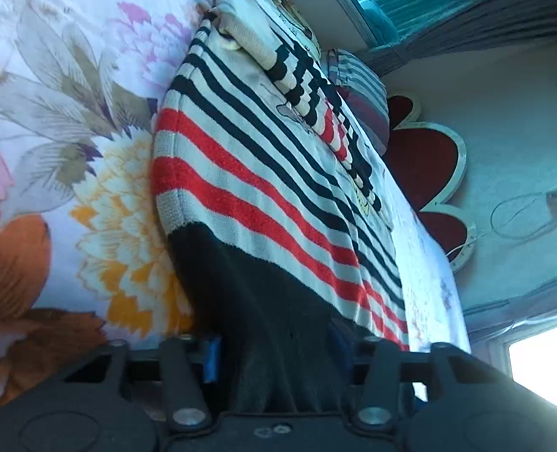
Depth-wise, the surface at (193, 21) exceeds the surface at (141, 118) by 7 cm.
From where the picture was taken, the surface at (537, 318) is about 96 cm away.
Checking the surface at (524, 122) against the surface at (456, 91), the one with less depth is the surface at (524, 122).
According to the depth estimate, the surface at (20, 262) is 6 cm from the camera.
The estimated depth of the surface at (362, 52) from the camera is 188 cm.
